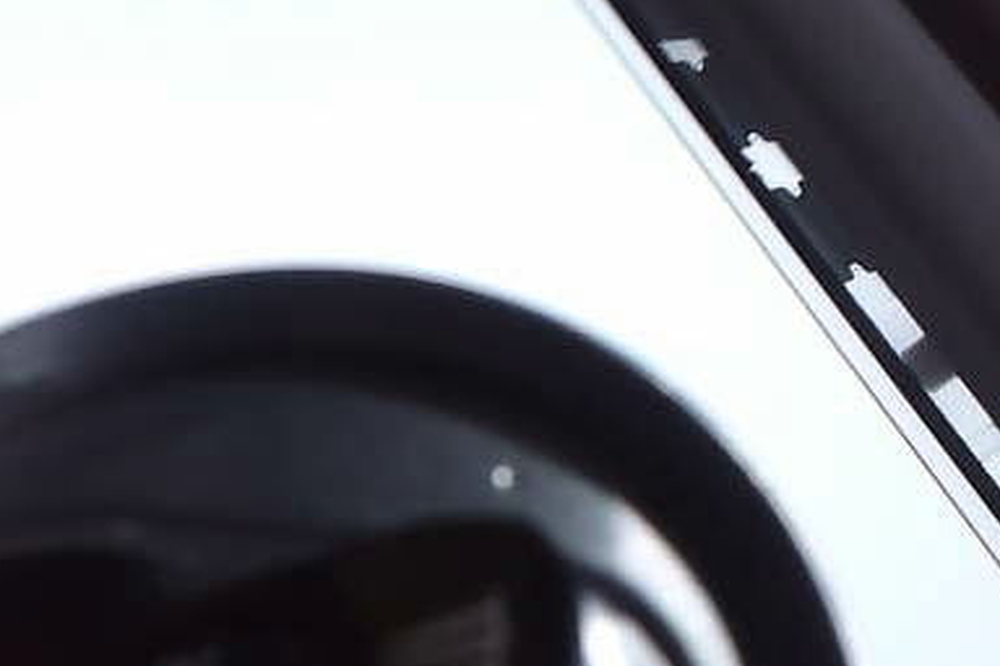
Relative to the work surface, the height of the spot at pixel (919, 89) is 1.6 inches.
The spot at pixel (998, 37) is 2.6 inches above the work surface.
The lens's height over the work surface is 9.0 inches.
